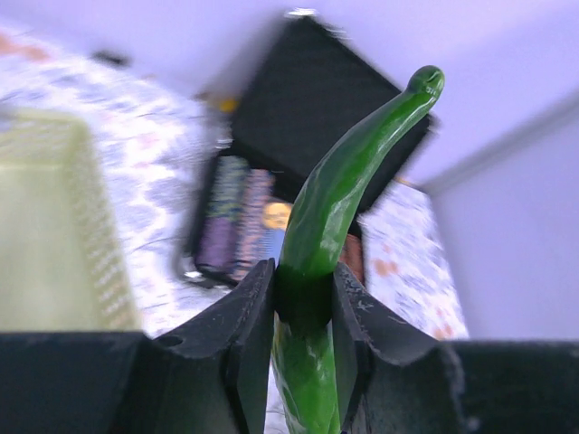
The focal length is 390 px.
From the camera, how far is the surface at (296,34), in cm? Digits only. Answer: 51.2
From the camera's point of view, how much farther is the surface at (478,300) than the surface at (339,205), in cm? Digits only. Answer: 71.7
i need the depth for the surface at (253,259)
In cm, please. Digits only. Answer: 49.5
What's the length of the vector from the surface at (90,31) to the surface at (296,34), in cm? Digits only. Answer: 27.3
